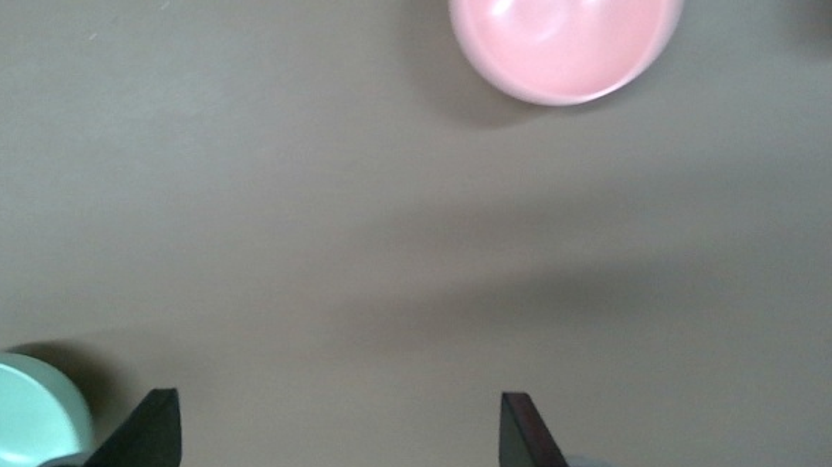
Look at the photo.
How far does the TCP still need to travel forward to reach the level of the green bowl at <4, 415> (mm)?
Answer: Around 239 millimeters to go.
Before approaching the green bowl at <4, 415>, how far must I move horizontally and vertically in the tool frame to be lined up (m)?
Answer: Move the gripper 0.274 meters to the left and 0.128 meters down.
